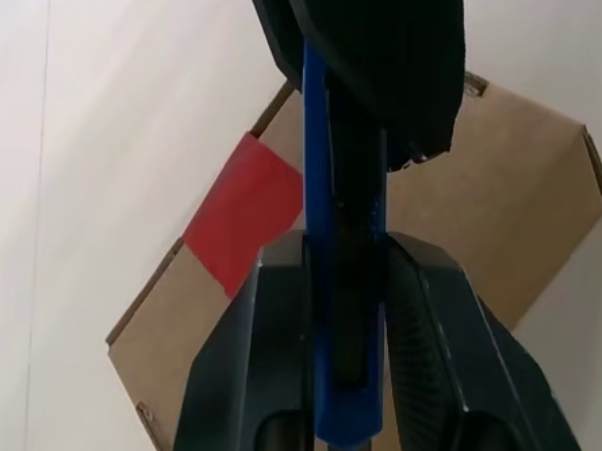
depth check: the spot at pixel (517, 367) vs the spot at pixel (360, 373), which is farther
the spot at pixel (360, 373)
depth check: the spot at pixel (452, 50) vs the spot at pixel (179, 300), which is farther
the spot at pixel (179, 300)
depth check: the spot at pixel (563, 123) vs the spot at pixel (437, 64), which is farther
the spot at pixel (563, 123)
